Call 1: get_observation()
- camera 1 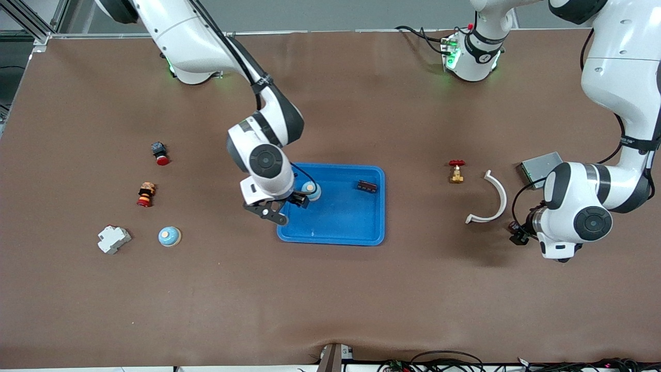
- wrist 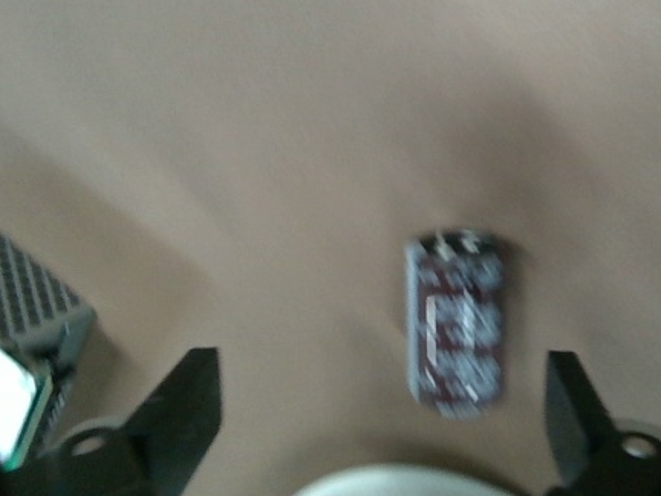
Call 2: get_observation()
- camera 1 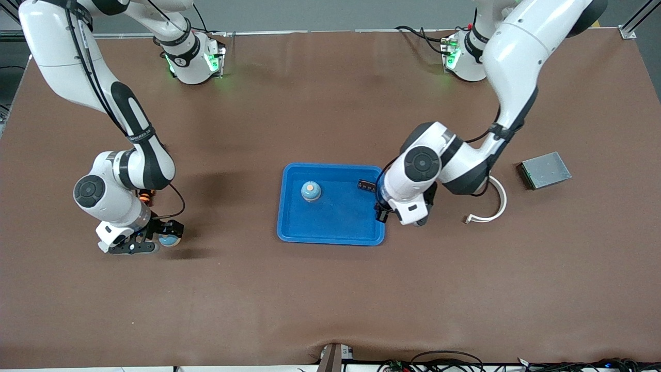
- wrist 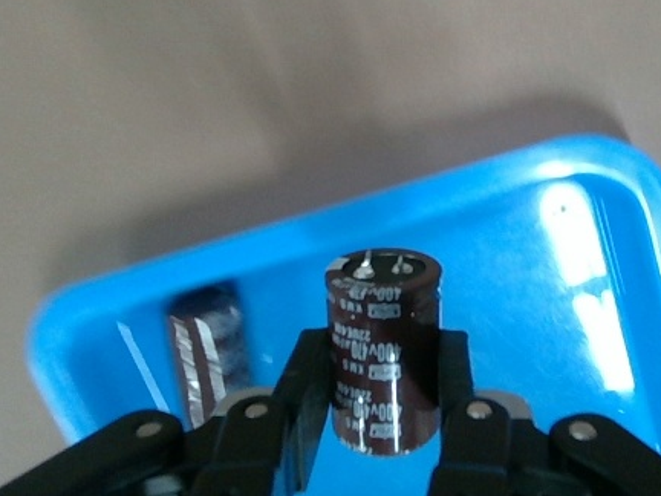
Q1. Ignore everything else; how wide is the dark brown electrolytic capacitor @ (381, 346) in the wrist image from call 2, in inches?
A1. 1

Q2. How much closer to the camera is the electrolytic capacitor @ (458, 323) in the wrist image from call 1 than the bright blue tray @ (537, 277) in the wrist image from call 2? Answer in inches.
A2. 3

